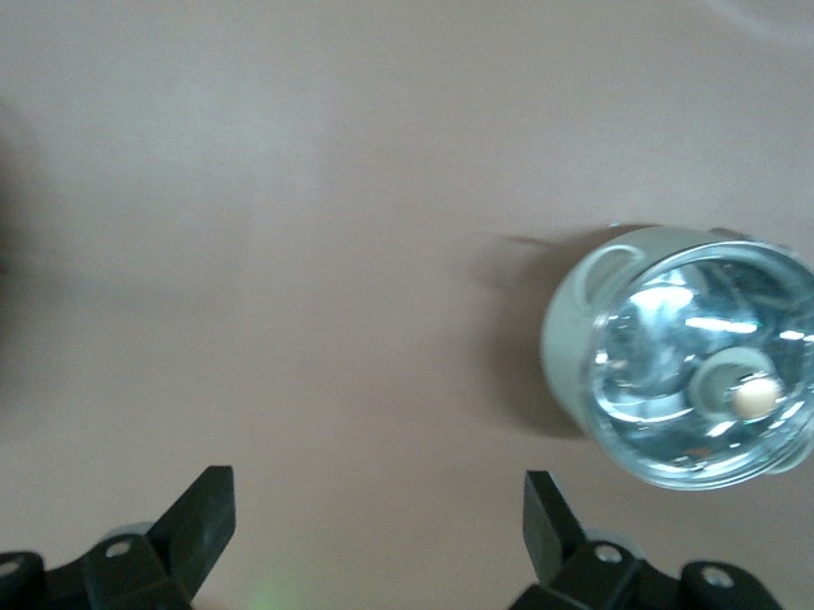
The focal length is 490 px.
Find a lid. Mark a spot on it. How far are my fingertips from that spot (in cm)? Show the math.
Where the fingertips would meet: at (380, 496), depth ~ 16.4 cm
Lid: at (739, 365), depth ~ 40.1 cm
Forward = object depth - fingertip depth = 40.1 - 16.4 = 23.7 cm
Right of the fingertips ~ 28.0 cm
Down from the fingertips ~ -1.7 cm
Straight-line distance = sqrt(forward**2 + right**2 + down**2) = sqrt(23.7**2 + 28.0**2 + (-1.7)**2) = 36.7 cm
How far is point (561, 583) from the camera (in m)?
0.092
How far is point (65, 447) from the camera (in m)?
0.587
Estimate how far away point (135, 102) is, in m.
0.502
